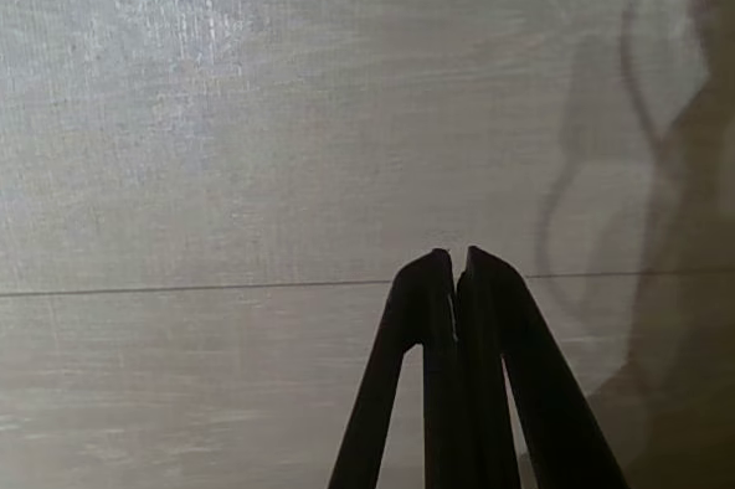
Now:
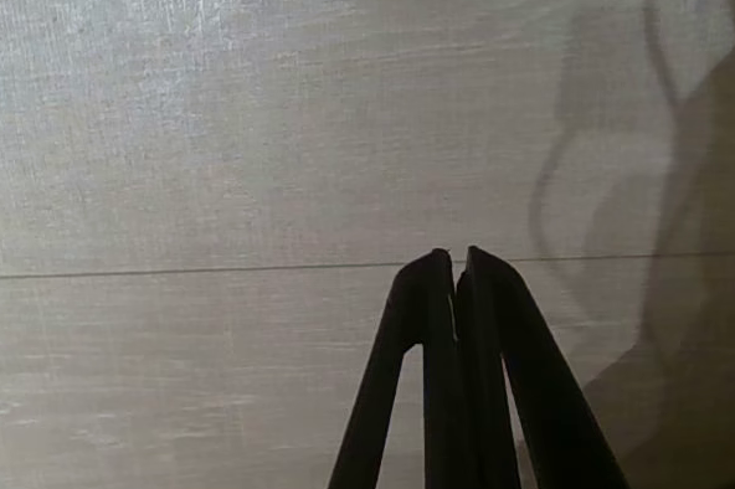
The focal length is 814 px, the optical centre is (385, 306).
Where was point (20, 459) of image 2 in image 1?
[30, 474]
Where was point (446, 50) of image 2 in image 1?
[445, 75]
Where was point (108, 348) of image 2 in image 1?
[118, 363]
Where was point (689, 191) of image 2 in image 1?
[679, 210]
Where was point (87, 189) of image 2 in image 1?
[101, 208]
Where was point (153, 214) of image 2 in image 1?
[164, 232]
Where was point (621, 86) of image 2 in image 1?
[612, 109]
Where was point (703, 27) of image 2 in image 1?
[689, 54]
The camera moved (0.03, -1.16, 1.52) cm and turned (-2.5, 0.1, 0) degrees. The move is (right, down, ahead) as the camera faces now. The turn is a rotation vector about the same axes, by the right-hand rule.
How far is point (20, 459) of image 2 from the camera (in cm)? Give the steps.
Match in image 1: (30, 474)
Lens distortion: small
Without the rotation = (30, 474) rotated by (2.5, -0.1, 0) degrees = (31, 437)
Shift in y = 437 − 459 = -22 px
Pixels from centre = 437 − 306 = 131 px
Depth = (focal length × move down − pixels from centre × move ahead) ÷ shift = (814 × (-1.16) − 131 × 1.52) ÷ (-22) = (-944.24 − 199.12) ÷ (-22) = -1143.36 ÷ (-22) = 52.0 cm
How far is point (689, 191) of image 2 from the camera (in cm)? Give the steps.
Match in image 1: (679, 210)
Lens distortion: small
Without the rotation = (679, 210) rotated by (2.5, -0.1, 0) degrees = (679, 174)
Shift in y = 174 − 191 = -17 px
Pixels from centre = 174 − 306 = -132 px
Depth = (focal length × move down − pixels from centre × move ahead) ÷ shift = (814 × (-1.16) − (-132) × 1.52) ÷ (-17) = (-944.24 − (-200.64)) ÷ (-17) = -743.6 ÷ (-17) = 43.7 cm
